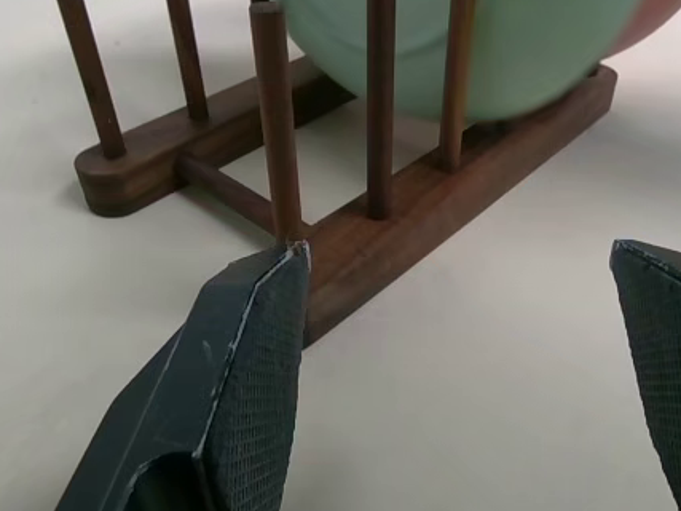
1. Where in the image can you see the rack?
(372, 221)
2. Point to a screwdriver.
no screwdriver in view
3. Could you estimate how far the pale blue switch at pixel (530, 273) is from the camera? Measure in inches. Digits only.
no pale blue switch visible
